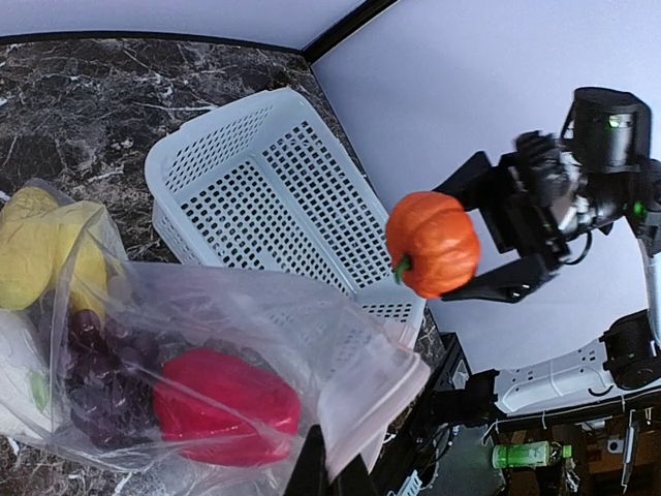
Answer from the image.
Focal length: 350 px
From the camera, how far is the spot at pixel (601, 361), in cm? Roughly 36.6 centimeters
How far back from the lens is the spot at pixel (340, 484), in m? Roughly 0.062 meters
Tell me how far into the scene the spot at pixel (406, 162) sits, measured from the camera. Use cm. Roughly 72.3 centimeters
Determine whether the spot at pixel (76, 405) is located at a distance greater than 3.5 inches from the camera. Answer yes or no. Yes
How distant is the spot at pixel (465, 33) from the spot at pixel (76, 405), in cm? Roughly 78.7 centimeters
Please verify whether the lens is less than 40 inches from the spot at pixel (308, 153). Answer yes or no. Yes
